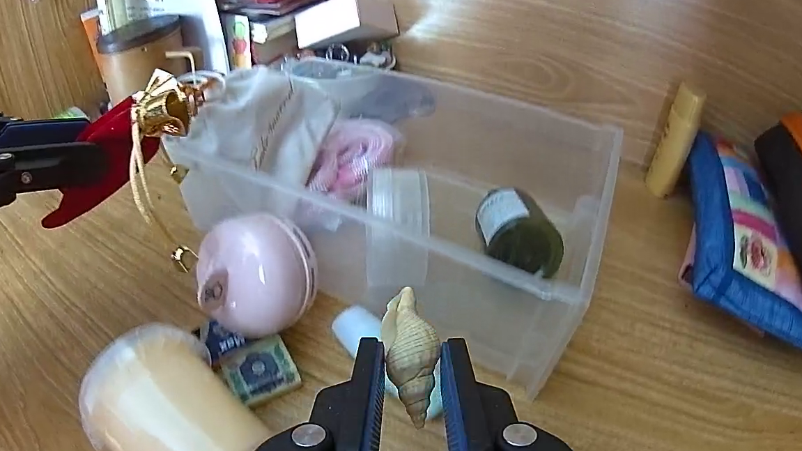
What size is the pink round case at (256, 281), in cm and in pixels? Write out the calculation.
True span ≈ 5.9 cm
Edges: (252, 213), (260, 337)
Span in the image = sqrt((260 - 252)^2 + (337 - 213)^2) = 124 px
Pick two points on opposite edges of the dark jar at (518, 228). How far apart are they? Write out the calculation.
True span ≈ 5.3 cm
Edges: (476, 211), (564, 248)
Span in the image = sqrt((564 - 476)^2 + (248 - 211)^2) = 95 px
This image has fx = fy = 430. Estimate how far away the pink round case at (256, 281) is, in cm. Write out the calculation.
Distance = focal length * true span / span in the image = 430 * 5.9 / 124 = 20.5 cm
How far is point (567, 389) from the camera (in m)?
0.203
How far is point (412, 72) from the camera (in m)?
0.418
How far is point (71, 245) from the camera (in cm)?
26.2
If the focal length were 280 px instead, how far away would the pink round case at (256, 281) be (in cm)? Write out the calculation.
Distance = focal length * true span / span in the image = 280 * 5.9 / 124 = 13.3 cm
